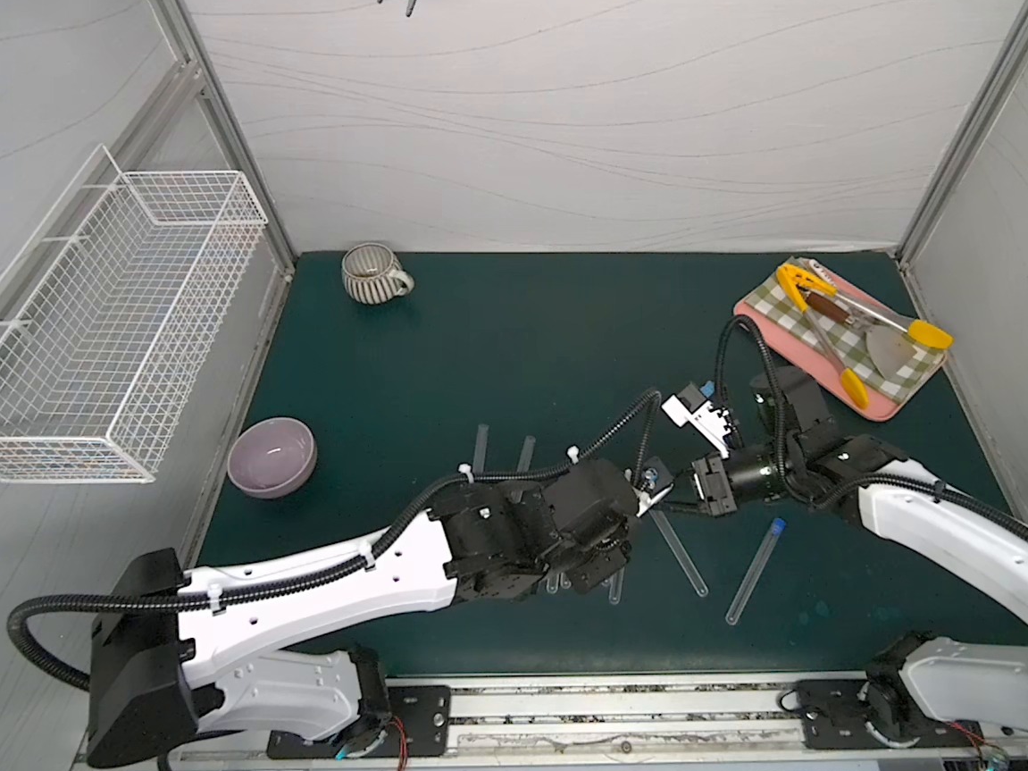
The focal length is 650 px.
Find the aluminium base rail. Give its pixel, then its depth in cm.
(492, 716), 76.1 cm
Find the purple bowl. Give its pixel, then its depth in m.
(275, 457), 0.938 m
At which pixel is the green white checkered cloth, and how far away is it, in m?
(873, 348), 1.076 m
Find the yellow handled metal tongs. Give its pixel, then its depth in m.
(801, 284), 1.164 m
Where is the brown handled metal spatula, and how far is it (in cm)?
(890, 350), 108.9 cm
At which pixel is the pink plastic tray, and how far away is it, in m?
(861, 291), 1.172 m
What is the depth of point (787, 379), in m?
0.682
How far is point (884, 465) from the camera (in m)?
0.603
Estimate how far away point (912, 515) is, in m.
0.552
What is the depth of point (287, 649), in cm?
44.9
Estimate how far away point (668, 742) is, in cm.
73.9
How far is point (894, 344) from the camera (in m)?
1.094
